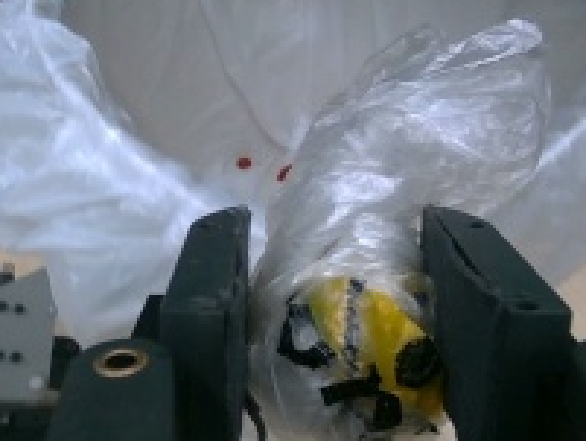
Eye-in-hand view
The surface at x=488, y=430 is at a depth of 8 cm.
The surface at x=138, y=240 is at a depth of 17 cm.
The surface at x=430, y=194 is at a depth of 12 cm.
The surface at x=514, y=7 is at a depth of 27 cm.
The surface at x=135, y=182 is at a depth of 17 cm.
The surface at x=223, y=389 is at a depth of 7 cm.
